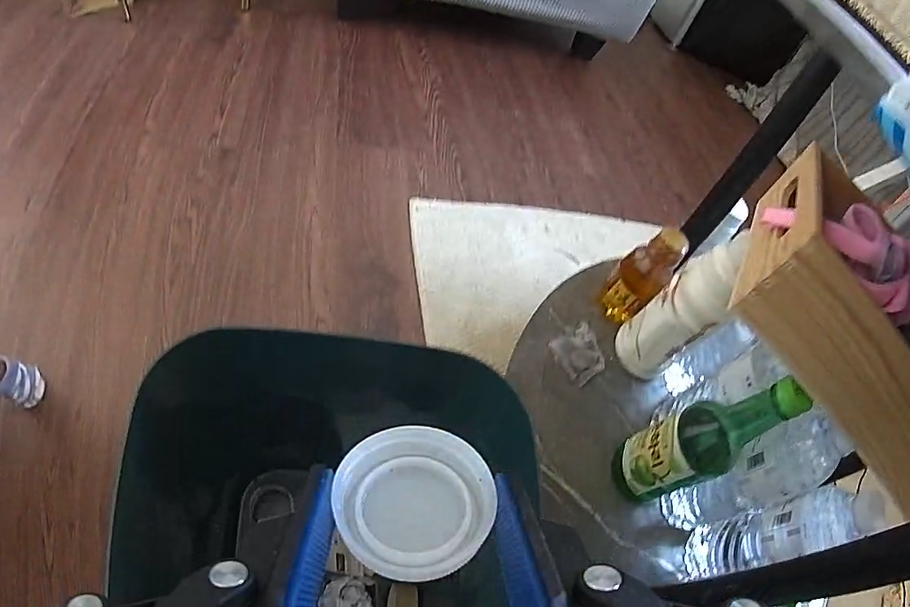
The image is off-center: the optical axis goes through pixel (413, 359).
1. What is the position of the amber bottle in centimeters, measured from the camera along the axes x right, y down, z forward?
21.8, -7.5, 43.7
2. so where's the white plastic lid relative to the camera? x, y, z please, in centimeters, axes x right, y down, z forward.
0.0, 3.8, 12.3
